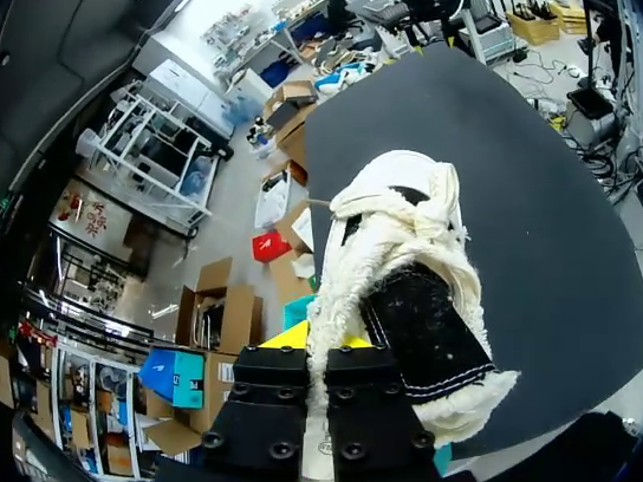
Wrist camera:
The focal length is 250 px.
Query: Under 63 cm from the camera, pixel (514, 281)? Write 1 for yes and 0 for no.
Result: 1
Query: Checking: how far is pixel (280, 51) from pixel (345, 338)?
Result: Around 482.4 cm, point to point.
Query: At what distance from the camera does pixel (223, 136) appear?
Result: Its depth is about 370.2 cm.
